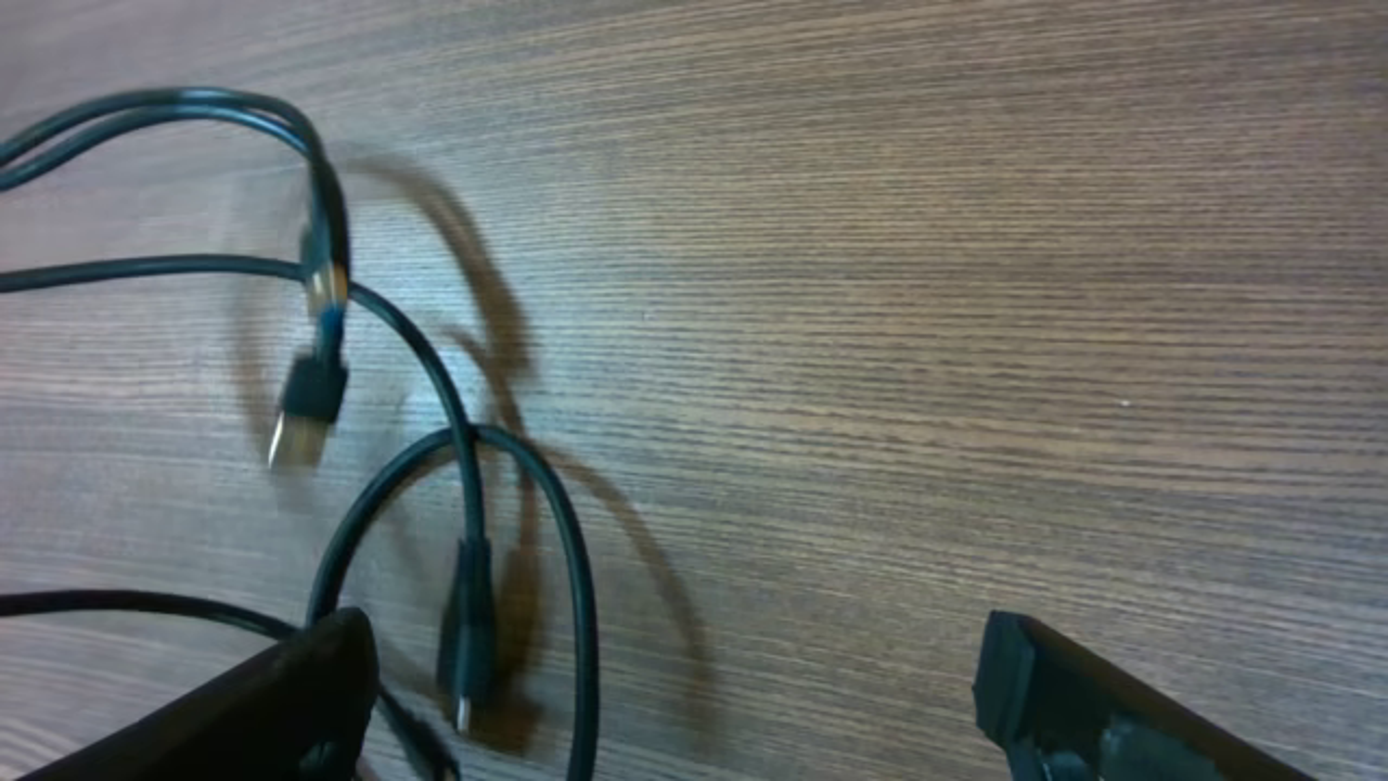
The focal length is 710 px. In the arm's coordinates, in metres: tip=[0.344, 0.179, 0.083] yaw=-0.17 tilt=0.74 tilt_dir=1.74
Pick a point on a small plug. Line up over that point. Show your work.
Small plug: at (315, 387)
Going straight down, the gripper lands at: (791, 613)
Gap right in the image ≈ -0.162 m
Gap up in the image ≈ 0.071 m
Image right, in the arm's axes = (cos(yaw), sin(yaw)) = (cos(-0.17), sin(-0.17)) = (0.986, -0.169)
Image up, in the arm's axes = (-sin(yaw), cos(yaw)) = (0.169, 0.986)
Move = gap right * image right + gap up * image up = -0.162 * (0.986, -0.169) + 0.071 * (0.169, 0.986) = (-0.148, 0.097) m
Target = tip + move = (0.344, 0.179) + (-0.148, 0.097) = (0.196, 0.276) m
Length of the move = sqrt((-0.148)^2 + 0.097^2) = 0.177 m
Lined up before the move (within 0.02 m)? 0.177 >= 0.02, so no
